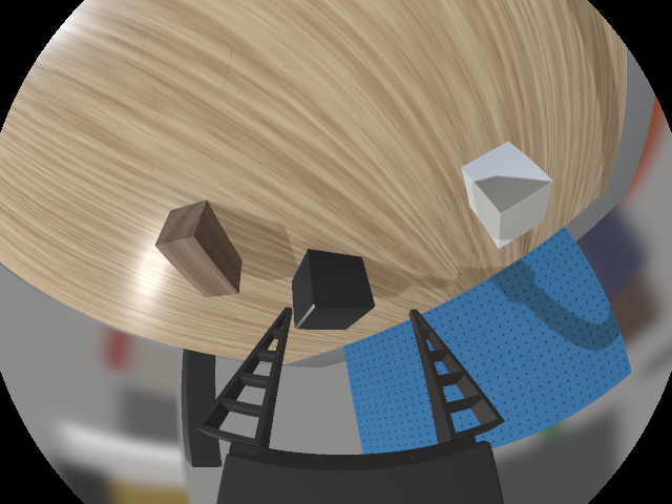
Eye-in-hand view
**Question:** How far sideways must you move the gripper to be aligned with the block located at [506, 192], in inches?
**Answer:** Looks like 3.4 inches to the right.

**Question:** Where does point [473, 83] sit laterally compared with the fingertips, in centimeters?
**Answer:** Maybe 6.2 centimeters to the right.

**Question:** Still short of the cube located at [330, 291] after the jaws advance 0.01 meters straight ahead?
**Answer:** Yep

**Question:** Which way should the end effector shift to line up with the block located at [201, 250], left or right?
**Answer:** My answer: left.

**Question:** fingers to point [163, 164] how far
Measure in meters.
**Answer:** Something like 0.138 meters.

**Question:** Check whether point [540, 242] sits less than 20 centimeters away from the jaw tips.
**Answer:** Nope

